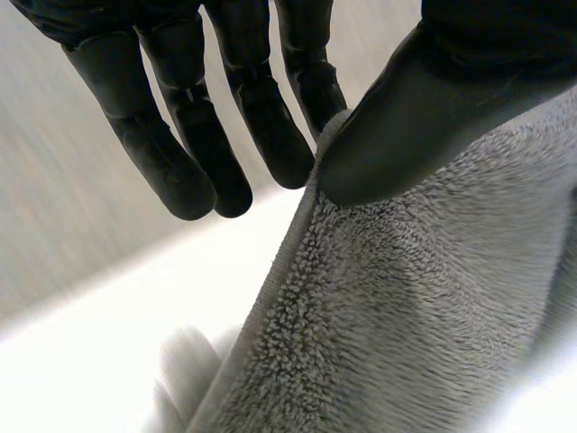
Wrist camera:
Depth of point (x=412, y=14) from the viewer?
0.761 m
Estimate the distance between the camera and point (x=73, y=244).
0.563 m
Please determine how far apart point (x=138, y=266) and point (x=13, y=311) are.
0.192 m
At what distance from the camera does point (x=13, y=311) appear?
0.544 m
Guess how far point (x=44, y=271) is from the lens.
0.552 m
distance from camera to point (x=86, y=168)?
0.551 m
Not the pixel distance, the real one: how far is point (x=44, y=271) from point (x=86, y=168)?
0.176 m
